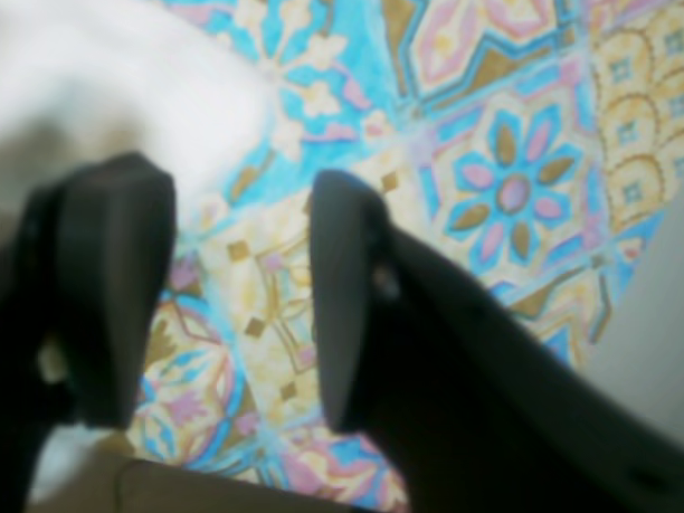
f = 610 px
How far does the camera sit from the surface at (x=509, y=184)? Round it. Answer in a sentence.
The distance between the lens and the surface at (x=509, y=184) is 28 cm.

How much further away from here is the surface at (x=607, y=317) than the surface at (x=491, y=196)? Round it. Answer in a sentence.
Relative to the camera, the surface at (x=607, y=317) is deeper than the surface at (x=491, y=196) by 5 cm.

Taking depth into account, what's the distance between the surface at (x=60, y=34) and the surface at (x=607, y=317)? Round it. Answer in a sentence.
Between the surface at (x=60, y=34) and the surface at (x=607, y=317), the distance is 28 cm.

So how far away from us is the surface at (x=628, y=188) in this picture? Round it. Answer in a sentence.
The image puts the surface at (x=628, y=188) at a depth of 31 cm.

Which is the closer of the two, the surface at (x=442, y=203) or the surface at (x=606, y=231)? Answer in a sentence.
In the depth comparison of the surface at (x=442, y=203) and the surface at (x=606, y=231), the closer one is the surface at (x=442, y=203).

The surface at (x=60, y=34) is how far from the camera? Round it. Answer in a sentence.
In camera coordinates, the surface at (x=60, y=34) has a depth of 16 cm.

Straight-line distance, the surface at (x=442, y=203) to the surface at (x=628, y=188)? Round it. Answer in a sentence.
Measured point to point, the surface at (x=442, y=203) and the surface at (x=628, y=188) are 10 cm apart.

